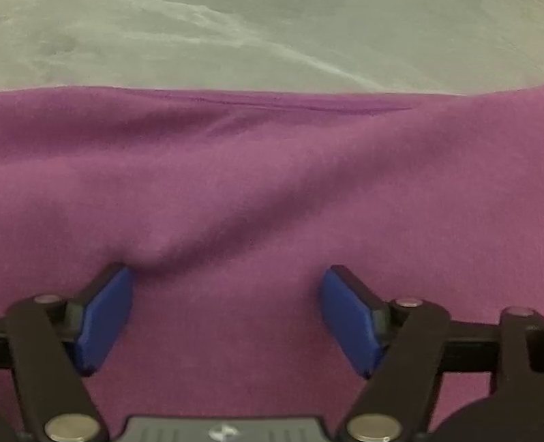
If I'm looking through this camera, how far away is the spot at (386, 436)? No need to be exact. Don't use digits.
Seven centimetres
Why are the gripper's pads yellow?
The gripper's pads are blue, not yellow.
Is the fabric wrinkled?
Yes, it has soft folds.
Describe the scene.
A piece of purple fabric with soft wrinkles fills most of the view, lying on a grey-green surface with pale streaks. Two black gripper fingers with blue pads reach in from the bottom of the image, one on each side.
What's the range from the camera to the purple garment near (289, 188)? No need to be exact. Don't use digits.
Eighteen centimetres
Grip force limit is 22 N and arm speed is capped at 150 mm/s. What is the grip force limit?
The grip force limit is 22 N.
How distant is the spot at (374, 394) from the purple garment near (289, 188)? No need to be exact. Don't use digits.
Eleven centimetres
